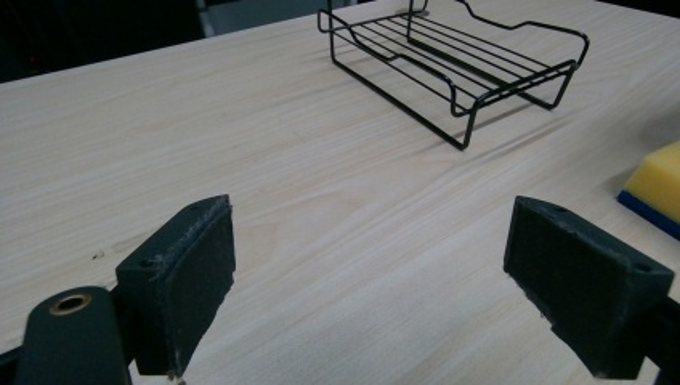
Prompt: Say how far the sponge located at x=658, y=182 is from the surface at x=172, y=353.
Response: 25 cm.

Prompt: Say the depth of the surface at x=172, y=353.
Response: 6 cm.

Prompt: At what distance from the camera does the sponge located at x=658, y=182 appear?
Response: 20 cm.

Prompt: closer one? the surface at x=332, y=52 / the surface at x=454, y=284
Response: The surface at x=454, y=284.

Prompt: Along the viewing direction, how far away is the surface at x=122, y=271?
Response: 6 cm.

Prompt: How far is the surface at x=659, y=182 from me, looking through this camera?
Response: 20 cm.

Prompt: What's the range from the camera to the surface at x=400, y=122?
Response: 29 cm.

